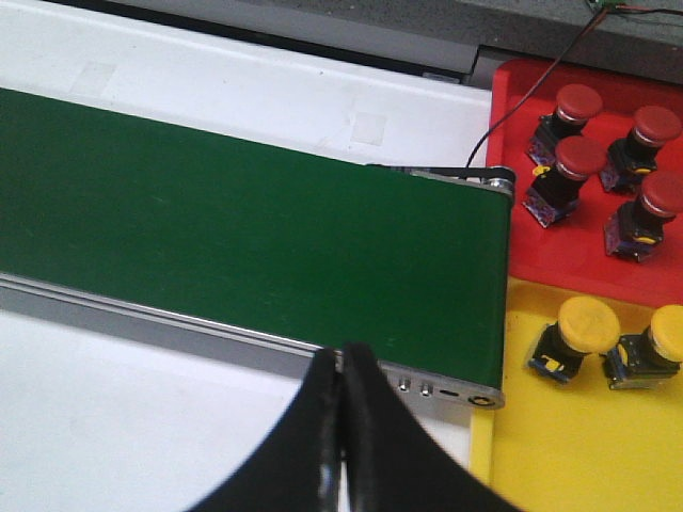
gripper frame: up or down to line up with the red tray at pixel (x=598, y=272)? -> Go down.
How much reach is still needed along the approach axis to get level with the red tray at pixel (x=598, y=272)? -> Roughly 304 mm ahead of the tips.
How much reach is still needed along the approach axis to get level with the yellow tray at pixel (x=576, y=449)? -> Roughly 193 mm ahead of the tips.
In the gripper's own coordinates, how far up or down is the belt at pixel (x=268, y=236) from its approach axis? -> It's 51 mm down in the gripper's frame.
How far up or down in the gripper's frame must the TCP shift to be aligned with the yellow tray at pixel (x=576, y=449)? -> You'd move 187 mm down.
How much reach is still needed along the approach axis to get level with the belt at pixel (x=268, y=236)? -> Roughly 241 mm ahead of the tips.
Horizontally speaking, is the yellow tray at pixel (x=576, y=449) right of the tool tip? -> Yep
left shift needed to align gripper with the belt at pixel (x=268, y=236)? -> Yep
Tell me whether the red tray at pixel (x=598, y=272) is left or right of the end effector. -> Confirmed: right.
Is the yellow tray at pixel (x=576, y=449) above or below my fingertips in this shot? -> The yellow tray at pixel (x=576, y=449) appears below the fingertips in the shot.
